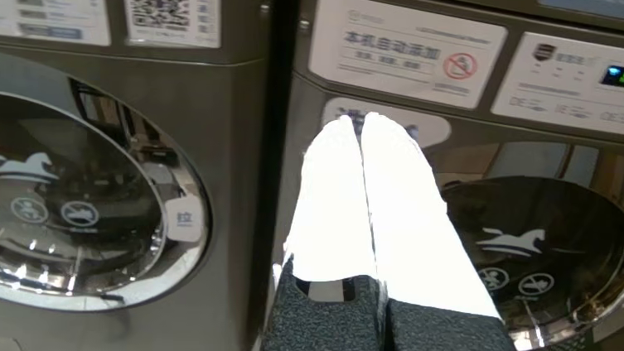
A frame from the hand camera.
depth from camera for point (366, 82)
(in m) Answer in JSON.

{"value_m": 0.595}

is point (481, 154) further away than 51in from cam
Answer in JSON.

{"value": false}

